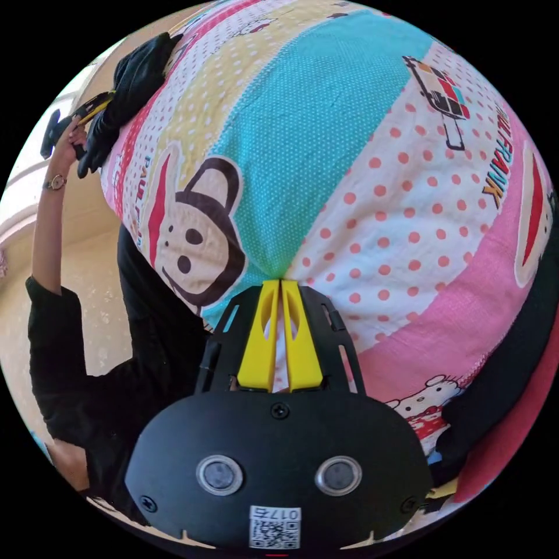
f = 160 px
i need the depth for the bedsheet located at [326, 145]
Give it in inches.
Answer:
3.3 inches
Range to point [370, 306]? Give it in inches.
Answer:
4.3 inches
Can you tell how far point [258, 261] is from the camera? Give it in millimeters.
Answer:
143 millimeters
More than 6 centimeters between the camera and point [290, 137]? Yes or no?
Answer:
Yes
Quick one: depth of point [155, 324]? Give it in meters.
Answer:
0.362 meters
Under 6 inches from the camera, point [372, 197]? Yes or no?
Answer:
Yes
